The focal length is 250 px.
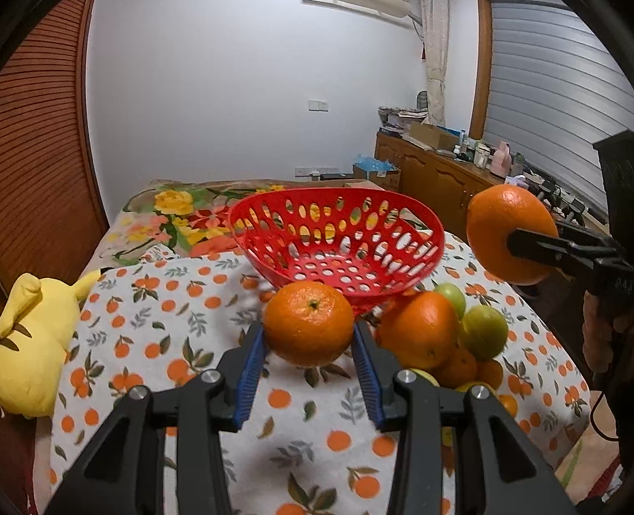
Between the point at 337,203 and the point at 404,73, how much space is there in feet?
7.600

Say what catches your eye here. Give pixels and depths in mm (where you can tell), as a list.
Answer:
- small round tangerine [308, 322]: 102 mm
- red perforated plastic basket [430, 245]: 281 mm
- yellow plush toy [32, 343]
- orange-print tablecloth [156, 319]: 258 mm

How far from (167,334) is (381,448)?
25.1 centimetres

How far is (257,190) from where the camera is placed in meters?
1.275

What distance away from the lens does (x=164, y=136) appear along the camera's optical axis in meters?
1.585

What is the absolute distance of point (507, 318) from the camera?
294mm

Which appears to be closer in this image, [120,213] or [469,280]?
[469,280]

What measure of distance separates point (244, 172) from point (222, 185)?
0.857 meters

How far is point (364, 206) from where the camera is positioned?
0.384 metres

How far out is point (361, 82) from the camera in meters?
1.804

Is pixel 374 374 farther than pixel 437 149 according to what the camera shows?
No

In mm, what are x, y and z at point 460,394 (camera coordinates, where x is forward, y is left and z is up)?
(69, -51, -48)

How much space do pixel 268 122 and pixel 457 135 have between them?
1.528 m

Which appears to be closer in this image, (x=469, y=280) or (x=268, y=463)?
(x=268, y=463)

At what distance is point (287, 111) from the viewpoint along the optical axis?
5.964 feet

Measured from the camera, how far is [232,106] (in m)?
1.655

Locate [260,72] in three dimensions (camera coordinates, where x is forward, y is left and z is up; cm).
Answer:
(154.3, 42.7, 144.0)

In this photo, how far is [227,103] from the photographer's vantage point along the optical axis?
1621 millimetres
